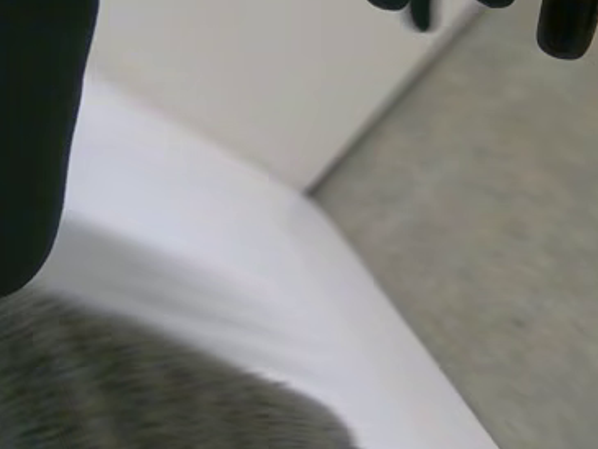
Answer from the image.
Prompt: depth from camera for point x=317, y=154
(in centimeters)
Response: 88.7 centimetres

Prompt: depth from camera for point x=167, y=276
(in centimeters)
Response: 43.4 centimetres

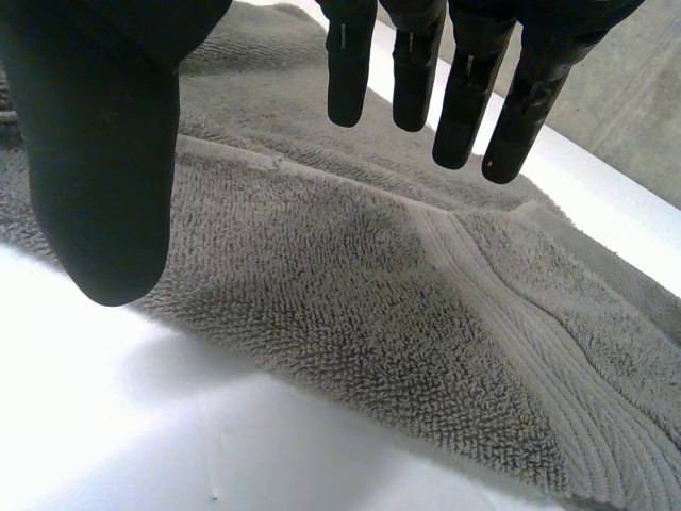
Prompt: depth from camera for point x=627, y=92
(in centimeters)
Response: 53.7 centimetres

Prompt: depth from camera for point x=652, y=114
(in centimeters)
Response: 52.1 centimetres

